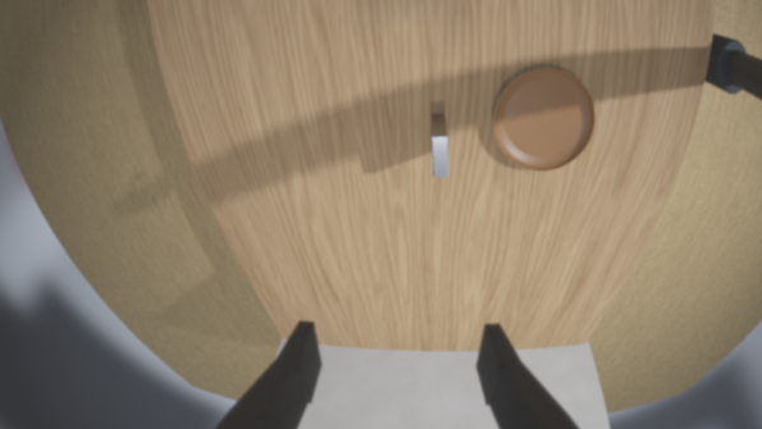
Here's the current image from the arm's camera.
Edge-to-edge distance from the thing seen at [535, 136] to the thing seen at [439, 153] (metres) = 0.06
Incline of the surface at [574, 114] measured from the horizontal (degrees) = 1
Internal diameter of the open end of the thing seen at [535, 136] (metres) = 0.14
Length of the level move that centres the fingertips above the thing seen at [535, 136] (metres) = 0.16
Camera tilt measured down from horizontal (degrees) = 53
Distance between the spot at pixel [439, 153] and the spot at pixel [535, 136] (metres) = 0.15
